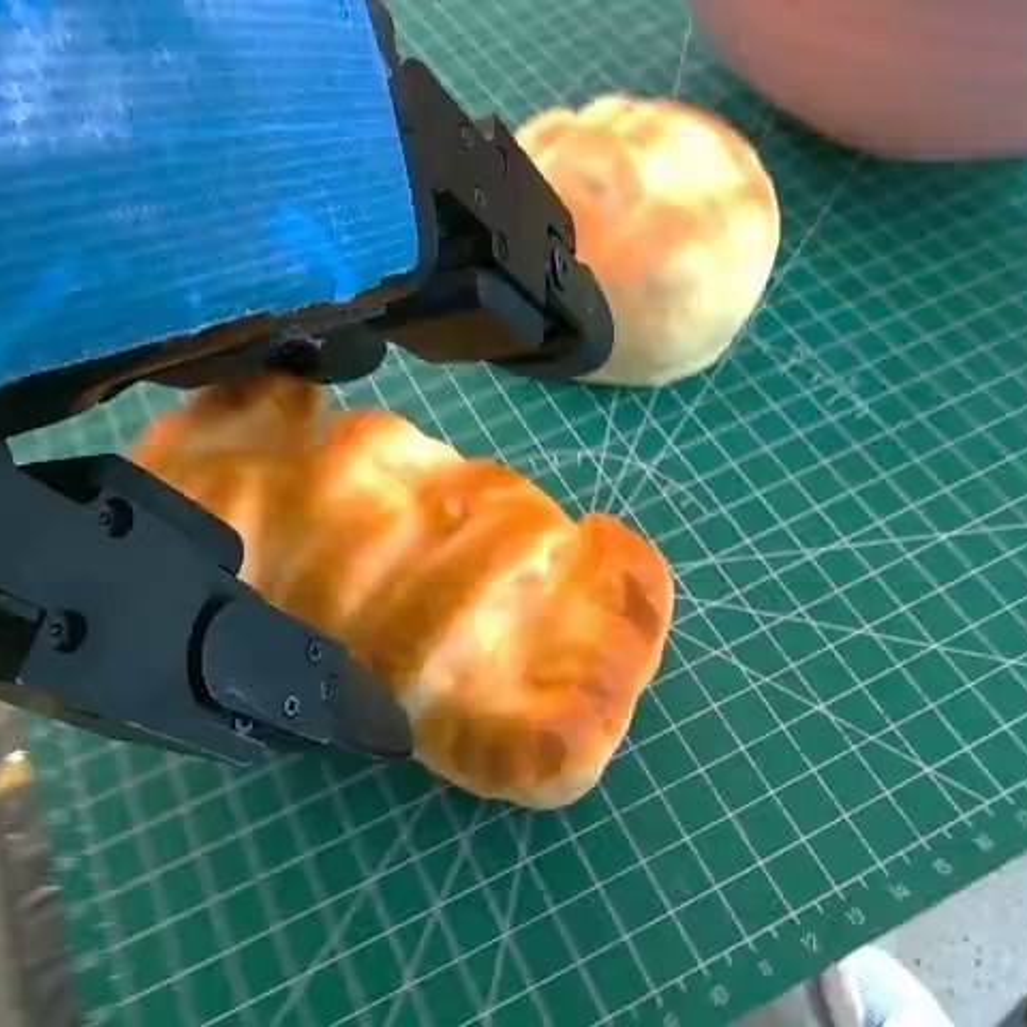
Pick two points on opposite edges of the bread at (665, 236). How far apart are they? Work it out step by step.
Actual size: about 7.0 cm
Opposite edges: (626, 97), (703, 366)
Size in the image = sqrt((703 - 626)^2 + (366 - 97)^2) = 280 px
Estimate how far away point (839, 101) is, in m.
0.217
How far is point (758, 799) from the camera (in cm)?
16.2
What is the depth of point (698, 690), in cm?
17.4
